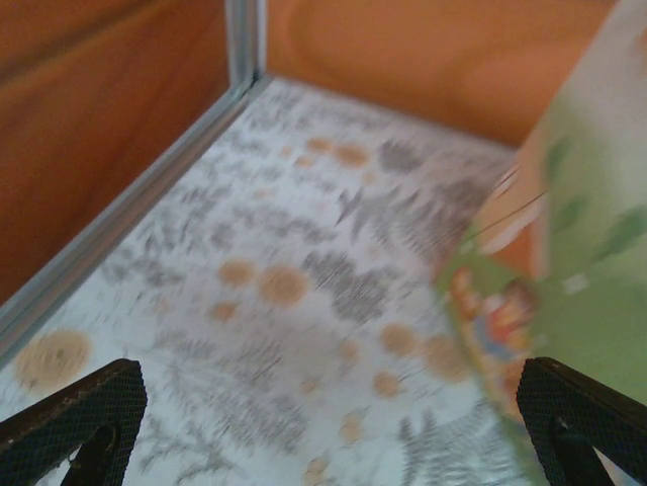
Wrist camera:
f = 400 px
Find the distance between the surface at <279, 223> and the camera.
A. 0.55 m
B. 0.38 m
B

I'm trying to tell which is farther from the camera, the surface at <140, 374> or the surface at <264, 375>.
A. the surface at <140, 374>
B. the surface at <264, 375>
B

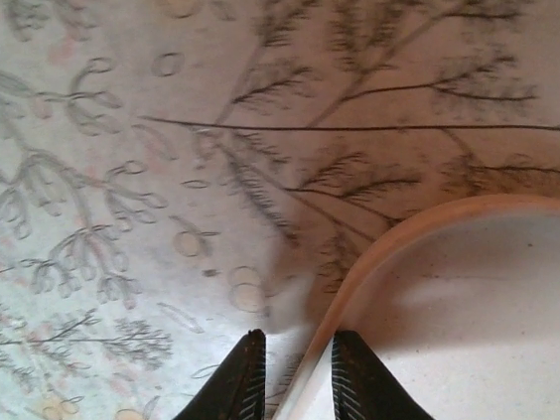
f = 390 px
Find the distance between the surface at <178, 397> and the camera.
A. 0.05 m
B. 0.17 m
C. 0.11 m
D. 0.08 m
C

